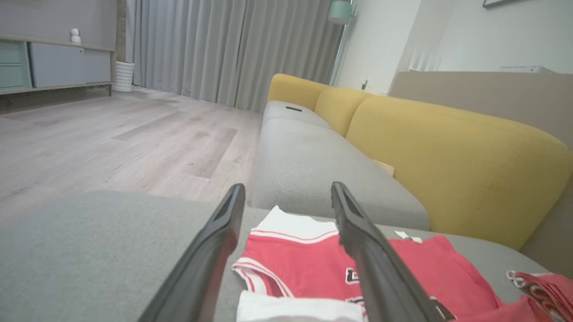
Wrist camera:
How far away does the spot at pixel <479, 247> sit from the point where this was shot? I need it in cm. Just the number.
50.7
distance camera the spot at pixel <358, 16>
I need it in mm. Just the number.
2828
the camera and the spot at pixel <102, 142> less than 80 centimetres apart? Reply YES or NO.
NO
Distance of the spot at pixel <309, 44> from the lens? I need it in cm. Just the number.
339.8
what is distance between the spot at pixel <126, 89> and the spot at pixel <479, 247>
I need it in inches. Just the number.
140.0
